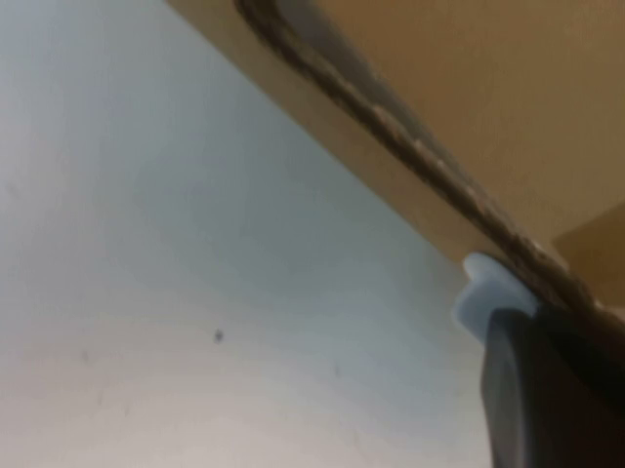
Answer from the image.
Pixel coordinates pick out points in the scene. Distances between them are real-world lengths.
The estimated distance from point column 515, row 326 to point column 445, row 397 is 6.6 inches.
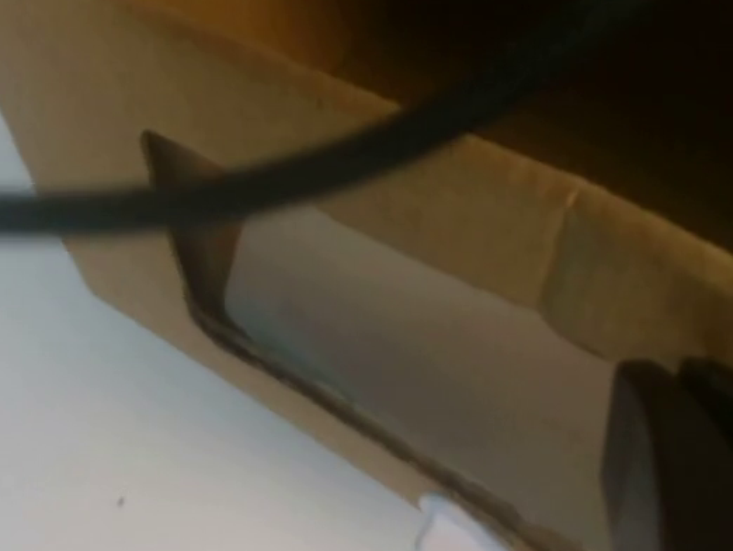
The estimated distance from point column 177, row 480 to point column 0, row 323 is 5.6 inches.
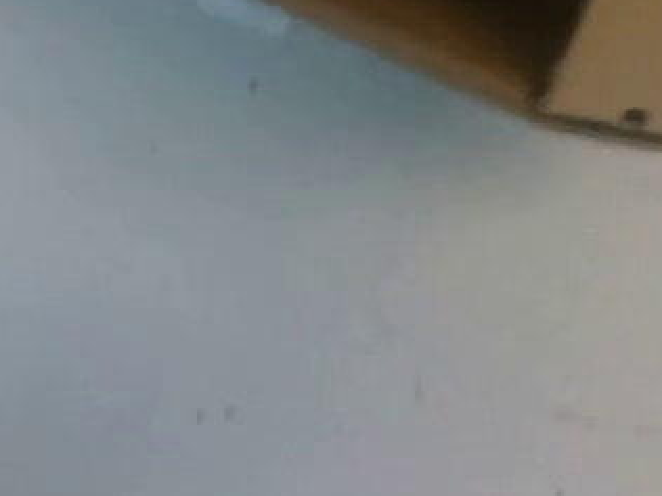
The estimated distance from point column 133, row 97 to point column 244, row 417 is 5.6 inches.
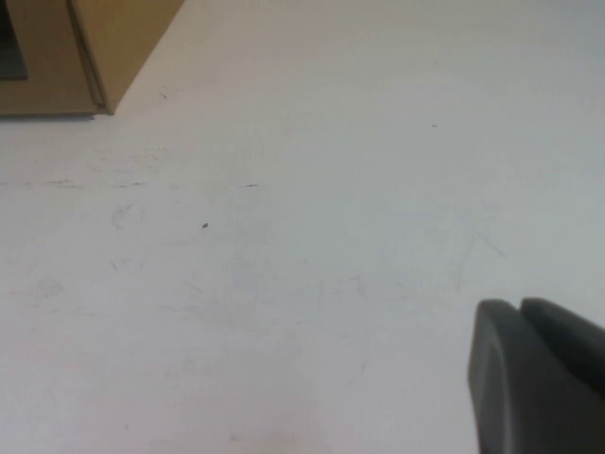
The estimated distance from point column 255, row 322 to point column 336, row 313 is 1.7 inches.
